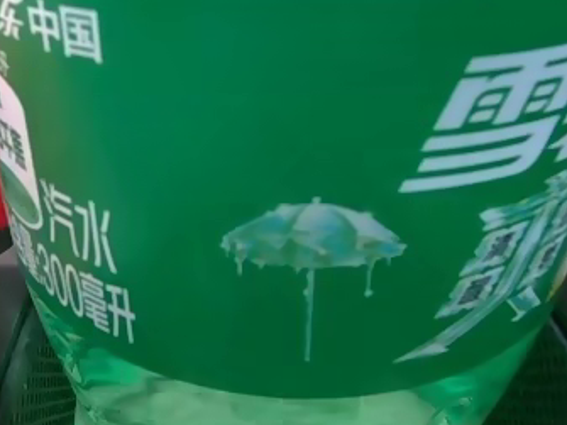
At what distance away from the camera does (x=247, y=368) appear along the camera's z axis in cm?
5.9

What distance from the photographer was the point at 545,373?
73 mm

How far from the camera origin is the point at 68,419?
77mm

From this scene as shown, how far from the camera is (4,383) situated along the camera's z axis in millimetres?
61

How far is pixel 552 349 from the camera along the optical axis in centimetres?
7.2

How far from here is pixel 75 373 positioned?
0.066 m
